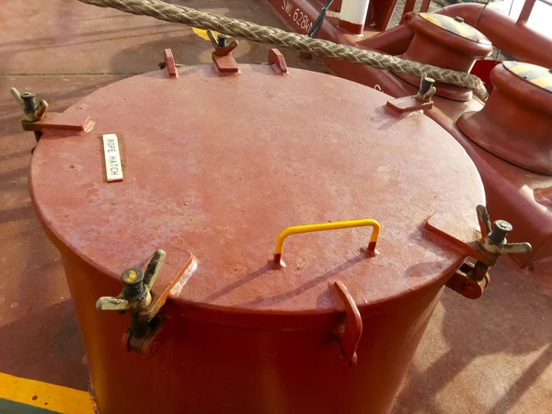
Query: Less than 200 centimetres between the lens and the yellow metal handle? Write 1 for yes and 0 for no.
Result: 1
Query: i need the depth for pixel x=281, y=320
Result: 94.6 centimetres
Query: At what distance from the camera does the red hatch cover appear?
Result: 113.6 centimetres
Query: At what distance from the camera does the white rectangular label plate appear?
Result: 113.9 centimetres
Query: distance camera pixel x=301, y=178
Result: 117.1 centimetres
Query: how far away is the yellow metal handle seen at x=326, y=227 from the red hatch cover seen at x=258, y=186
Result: 21.2 centimetres
